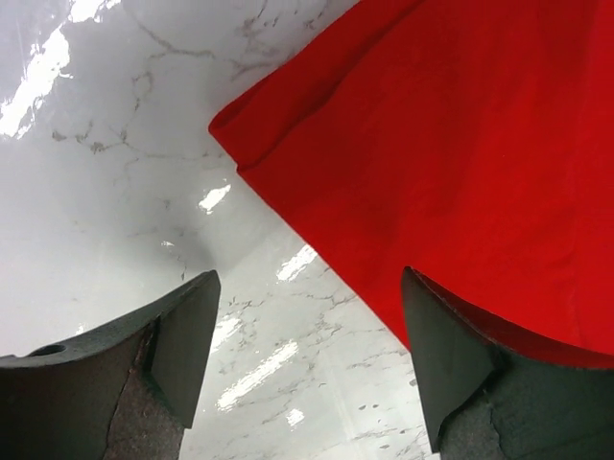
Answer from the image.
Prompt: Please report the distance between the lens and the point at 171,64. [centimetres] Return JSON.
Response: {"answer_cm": 10.6}

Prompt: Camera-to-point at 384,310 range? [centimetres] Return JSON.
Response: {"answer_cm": 19.9}

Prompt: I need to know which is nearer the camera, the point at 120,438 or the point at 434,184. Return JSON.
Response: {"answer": "point at 120,438"}

